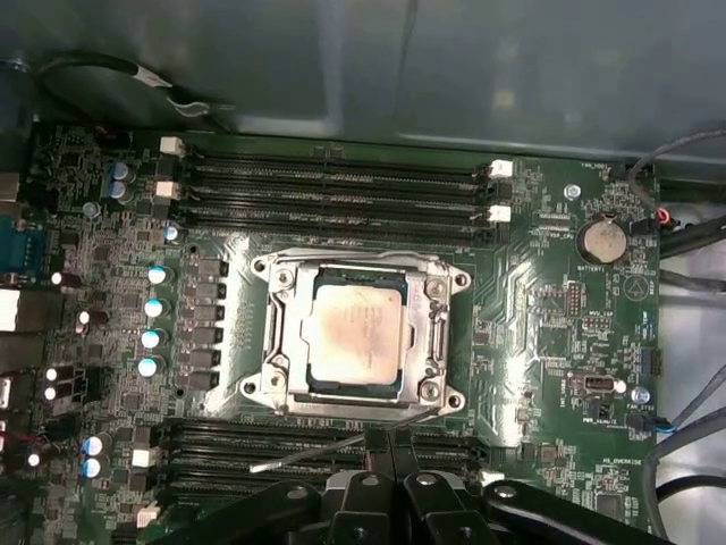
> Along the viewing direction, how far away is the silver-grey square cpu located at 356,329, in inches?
7.9
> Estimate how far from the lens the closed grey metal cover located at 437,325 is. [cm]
20.3
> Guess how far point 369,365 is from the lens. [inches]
7.9
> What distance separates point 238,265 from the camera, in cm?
21.0
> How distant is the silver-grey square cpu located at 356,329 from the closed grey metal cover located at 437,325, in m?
0.036
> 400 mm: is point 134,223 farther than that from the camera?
no
